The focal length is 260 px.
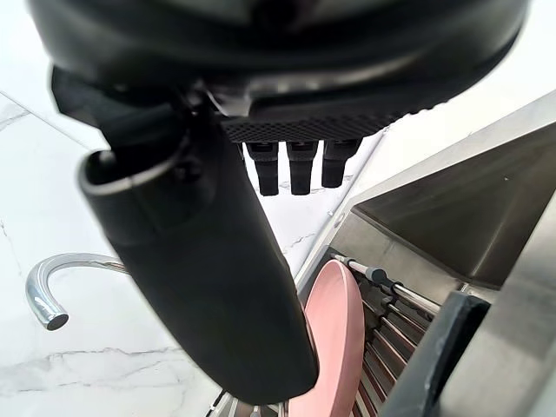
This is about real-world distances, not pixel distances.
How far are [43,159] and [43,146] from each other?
26mm

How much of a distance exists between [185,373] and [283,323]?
1.894ft

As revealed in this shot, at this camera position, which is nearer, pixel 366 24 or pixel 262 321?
pixel 366 24

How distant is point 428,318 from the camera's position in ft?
0.649

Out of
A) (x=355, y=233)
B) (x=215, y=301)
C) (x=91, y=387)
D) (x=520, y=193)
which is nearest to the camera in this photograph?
(x=215, y=301)

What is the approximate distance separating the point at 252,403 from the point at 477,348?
2.49 inches

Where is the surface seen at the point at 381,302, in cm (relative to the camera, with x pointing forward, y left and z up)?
(24.7, -9.5, -8.6)

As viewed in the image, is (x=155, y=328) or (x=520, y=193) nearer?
(x=520, y=193)

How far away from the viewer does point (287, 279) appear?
71 millimetres

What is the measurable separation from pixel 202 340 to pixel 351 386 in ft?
0.617

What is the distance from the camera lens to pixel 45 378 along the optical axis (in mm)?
516

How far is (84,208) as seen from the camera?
525mm

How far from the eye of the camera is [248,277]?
0.062 m

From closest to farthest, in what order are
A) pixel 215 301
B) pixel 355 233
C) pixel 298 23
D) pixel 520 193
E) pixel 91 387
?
pixel 298 23, pixel 215 301, pixel 520 193, pixel 355 233, pixel 91 387

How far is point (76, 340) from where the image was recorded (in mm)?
524

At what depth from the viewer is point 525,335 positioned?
0.061 metres

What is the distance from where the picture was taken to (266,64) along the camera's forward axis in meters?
0.045

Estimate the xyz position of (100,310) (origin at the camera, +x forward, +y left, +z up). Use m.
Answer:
(0.527, 0.365, -0.199)

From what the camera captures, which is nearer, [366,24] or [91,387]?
[366,24]

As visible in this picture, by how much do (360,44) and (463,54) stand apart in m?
0.019

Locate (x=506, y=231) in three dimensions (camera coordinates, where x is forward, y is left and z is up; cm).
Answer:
(17.0, -14.8, -1.3)

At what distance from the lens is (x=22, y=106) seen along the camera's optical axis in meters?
0.515

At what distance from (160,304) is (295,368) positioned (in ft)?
0.142
